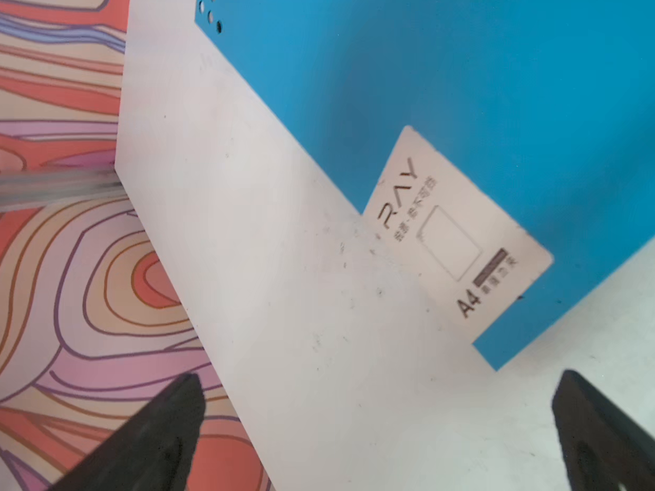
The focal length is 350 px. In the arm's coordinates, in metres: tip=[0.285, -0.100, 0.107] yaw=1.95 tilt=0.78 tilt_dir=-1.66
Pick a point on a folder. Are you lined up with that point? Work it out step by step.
Folder: pixel (519, 48)
Going straight down, the gripper lands at: (488, 300)
Offset right in the image ≈ 0.012 m
Offset up in the image ≈ 0.094 m
Image right, in the arm's axes = (cos(yaw), sin(yaw)) = (cos(1.95), sin(1.95)) = (-0.370, 0.929)
Image up, in the arm's axes = (-sin(yaw), cos(yaw)) = (-0.929, -0.370)
Move = offset right * image right + offset up * image up = 0.012 * (-0.370, 0.929) + 0.094 * (-0.929, -0.370) = (-0.092, -0.024) m
Goal = tip + move = (0.285, -0.100) + (-0.092, -0.024) = (0.193, -0.124) m
Length of the move = sqrt((-0.092)^2 + (-0.024)^2) = 0.095 m
Lined up (within 0.02 m)? 0.095 >= 0.02, so no
